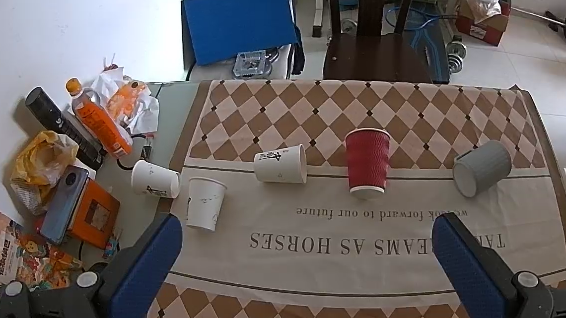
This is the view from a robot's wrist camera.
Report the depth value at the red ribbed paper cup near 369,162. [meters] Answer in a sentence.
The red ribbed paper cup near 369,162 sits 0.530 m from the camera.
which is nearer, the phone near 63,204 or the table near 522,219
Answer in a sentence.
From the camera's viewpoint, the closer of the phone near 63,204 and the table near 522,219 is the phone.
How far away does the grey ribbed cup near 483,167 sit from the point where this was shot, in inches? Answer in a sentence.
The grey ribbed cup near 483,167 sits 19.5 in from the camera.
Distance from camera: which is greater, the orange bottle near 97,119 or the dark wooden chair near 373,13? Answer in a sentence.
Of the orange bottle near 97,119 and the dark wooden chair near 373,13, the more distant from the viewpoint is the dark wooden chair.
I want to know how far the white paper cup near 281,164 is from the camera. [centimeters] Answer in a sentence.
The camera sees the white paper cup near 281,164 at a depth of 54.7 cm.
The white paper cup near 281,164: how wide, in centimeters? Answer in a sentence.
Measured across, the white paper cup near 281,164 comes to 6.3 cm.
